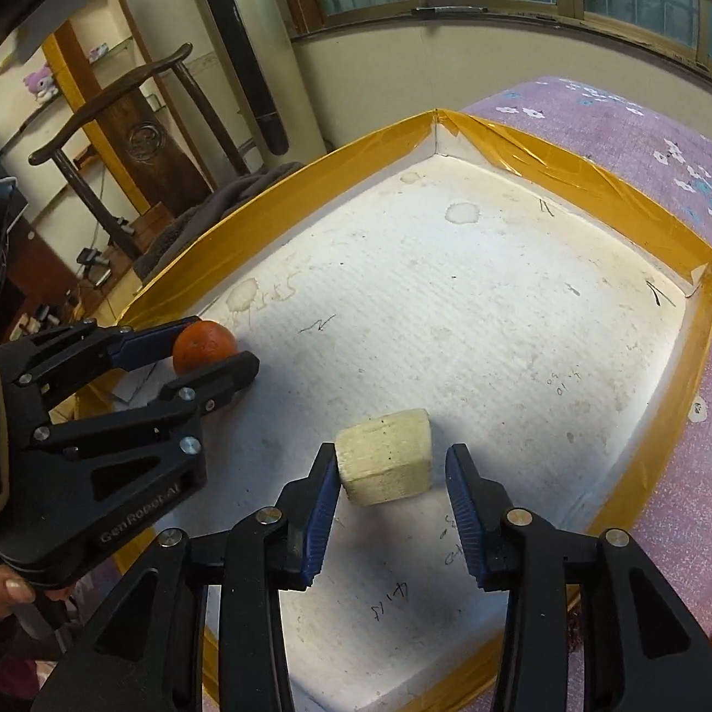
**Of the pale fruit chunk seen at (384,455) and the orange seen at (201,344), which one is farther from the camera?**
the orange

